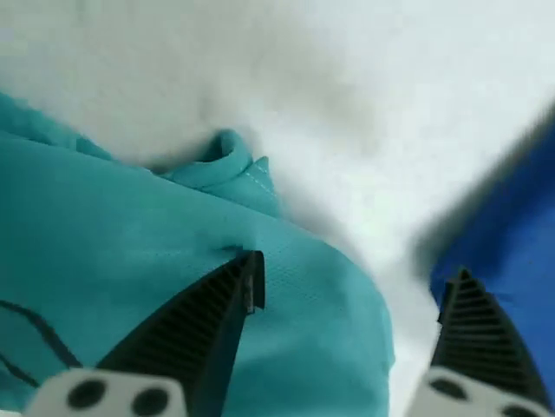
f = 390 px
Operator: what is distance between the point at x=537, y=215 and the blue shirt at pixel x=512, y=235
Report lengths in centimeters. Answer in JSON.
Robot: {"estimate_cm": 1.2}
Operator: distance camera the blue shirt at pixel x=512, y=235
Report lengths in centimeters. Answer in JSON.
Robot: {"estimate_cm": 14.6}
Operator: Estimate the camera's range to the point at x=349, y=12. Report lengths in centimeters. Answer in JSON.
Robot: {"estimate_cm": 14.3}
Operator: please estimate depth for the point at x=537, y=215
Report lengths in centimeters. Answer in JSON.
Robot: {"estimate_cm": 14.5}
Operator: From the camera, how far is the point at x=388, y=59, in centimeters? Answer in JSON.
Robot: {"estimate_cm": 14.7}
